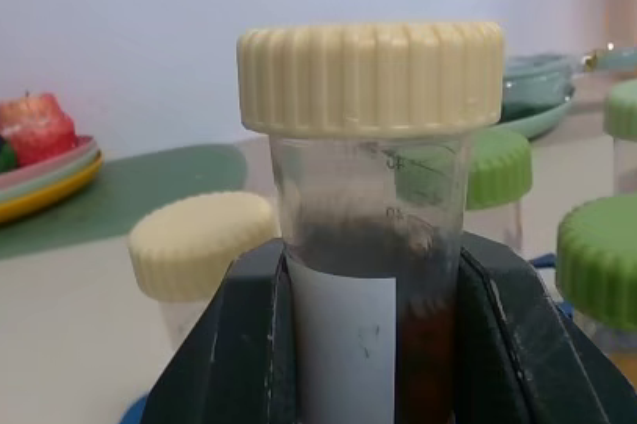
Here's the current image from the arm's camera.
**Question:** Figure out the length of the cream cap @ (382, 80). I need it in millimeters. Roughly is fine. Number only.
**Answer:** 31

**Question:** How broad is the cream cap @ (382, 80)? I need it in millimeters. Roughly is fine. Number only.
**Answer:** 12

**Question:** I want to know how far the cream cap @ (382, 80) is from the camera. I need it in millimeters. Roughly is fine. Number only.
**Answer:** 67

